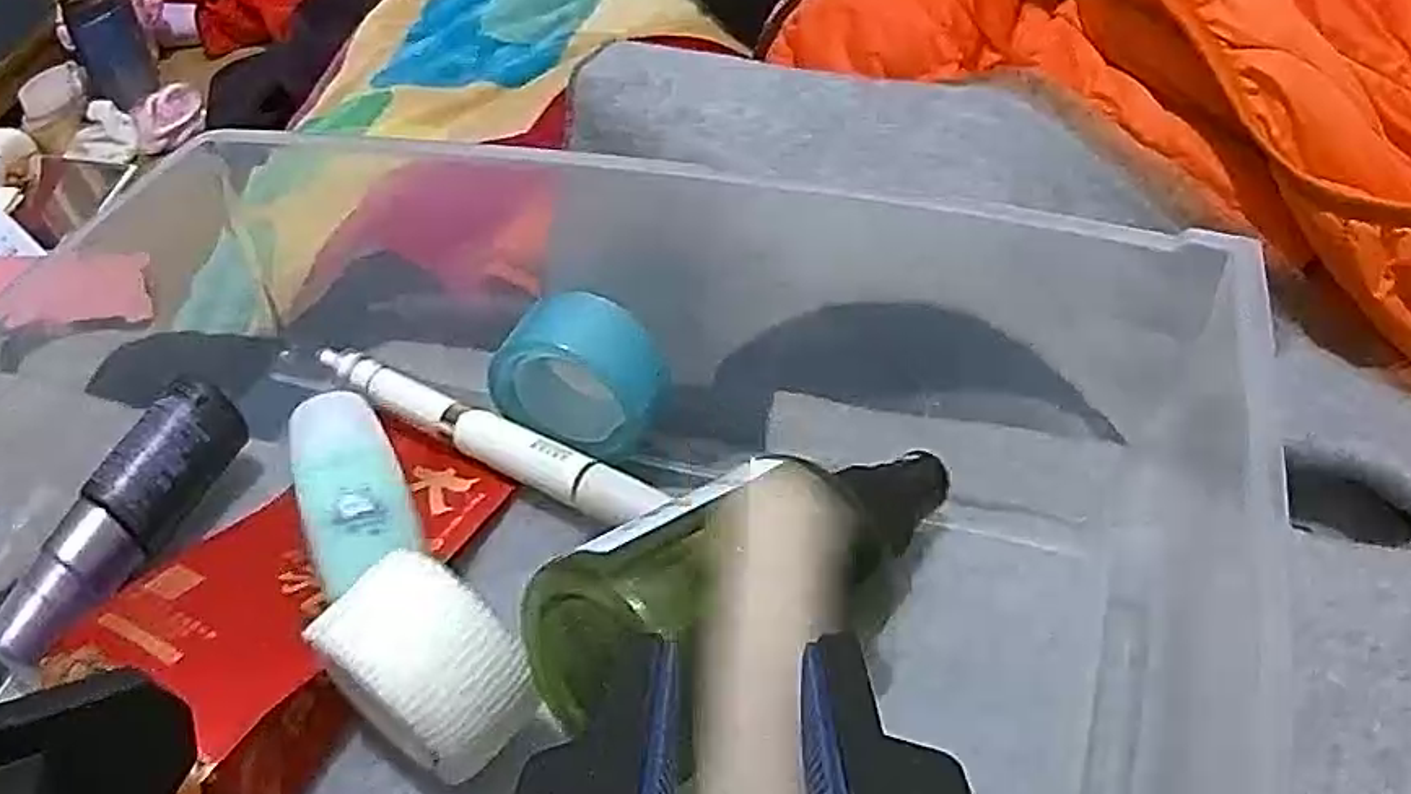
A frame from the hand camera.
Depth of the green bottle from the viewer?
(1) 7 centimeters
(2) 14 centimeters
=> 2
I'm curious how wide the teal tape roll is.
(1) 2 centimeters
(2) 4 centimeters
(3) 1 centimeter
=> 2
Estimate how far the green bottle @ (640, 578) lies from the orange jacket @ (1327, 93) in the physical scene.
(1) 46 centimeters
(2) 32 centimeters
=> 2
